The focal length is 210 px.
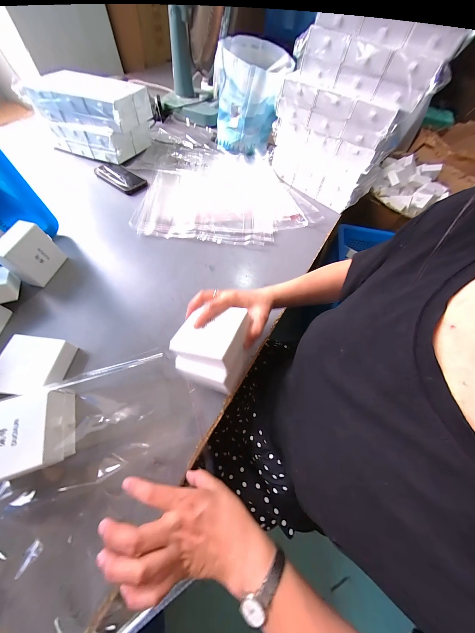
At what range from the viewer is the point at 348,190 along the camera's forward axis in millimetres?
593

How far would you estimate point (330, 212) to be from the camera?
0.63 m

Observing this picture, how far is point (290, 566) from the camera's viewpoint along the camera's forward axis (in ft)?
0.70

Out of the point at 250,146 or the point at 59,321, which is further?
the point at 250,146

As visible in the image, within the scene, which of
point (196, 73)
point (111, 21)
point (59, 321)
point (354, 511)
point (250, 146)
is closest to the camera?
point (354, 511)

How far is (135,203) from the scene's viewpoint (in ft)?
2.06

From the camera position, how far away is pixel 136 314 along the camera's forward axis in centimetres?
48.1

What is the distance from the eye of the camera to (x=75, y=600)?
252 mm

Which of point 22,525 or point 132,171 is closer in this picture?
point 22,525

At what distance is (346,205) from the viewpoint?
594 mm

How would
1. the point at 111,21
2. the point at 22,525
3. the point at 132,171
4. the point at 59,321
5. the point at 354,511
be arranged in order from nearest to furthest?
the point at 354,511, the point at 22,525, the point at 59,321, the point at 132,171, the point at 111,21

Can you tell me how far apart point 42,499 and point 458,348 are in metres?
0.50

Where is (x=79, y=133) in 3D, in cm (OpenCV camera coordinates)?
(-48.8, -56.5, 63.7)

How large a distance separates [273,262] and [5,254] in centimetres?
53.8

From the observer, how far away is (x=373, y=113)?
48.1 centimetres

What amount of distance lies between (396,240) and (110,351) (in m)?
0.53

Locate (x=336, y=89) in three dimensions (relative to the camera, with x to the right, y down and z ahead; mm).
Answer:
(233, -537, 488)

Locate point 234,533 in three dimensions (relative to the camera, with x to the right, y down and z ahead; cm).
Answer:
(-0.4, 22.8, 21.8)

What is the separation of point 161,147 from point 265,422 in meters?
0.94

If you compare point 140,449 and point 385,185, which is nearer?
point 140,449

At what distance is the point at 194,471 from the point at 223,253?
446 mm

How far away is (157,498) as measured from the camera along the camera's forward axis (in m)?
0.23

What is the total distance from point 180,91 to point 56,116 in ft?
1.90
